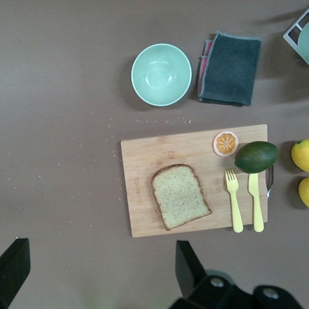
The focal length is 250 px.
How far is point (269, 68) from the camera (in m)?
0.541
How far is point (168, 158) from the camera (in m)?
0.567
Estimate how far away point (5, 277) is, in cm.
11.9
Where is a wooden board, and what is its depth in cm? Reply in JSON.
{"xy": [139, 194], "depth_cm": 58.5}
